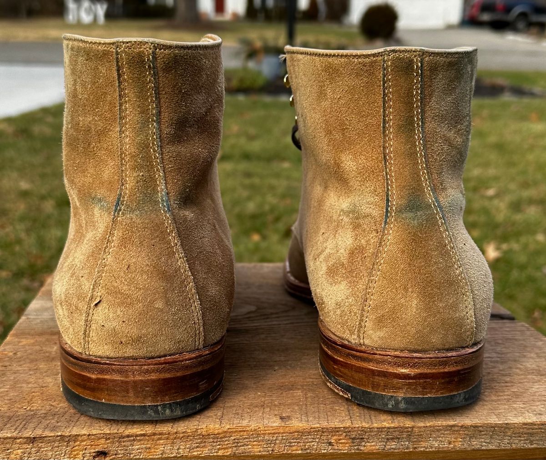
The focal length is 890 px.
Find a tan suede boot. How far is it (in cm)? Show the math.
Pixel: (143, 229)
Edge pixels: (143, 41), (143, 418)
Size in the image = 418 − 41 = 377 px
Actual size ≈ 16.5 cm
Depth = focal length × actual size / size in the image = 890 × 16.5 / 377 = 39.0 cm
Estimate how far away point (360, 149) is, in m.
0.403
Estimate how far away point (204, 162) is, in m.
0.406
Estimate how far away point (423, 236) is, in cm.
39.3
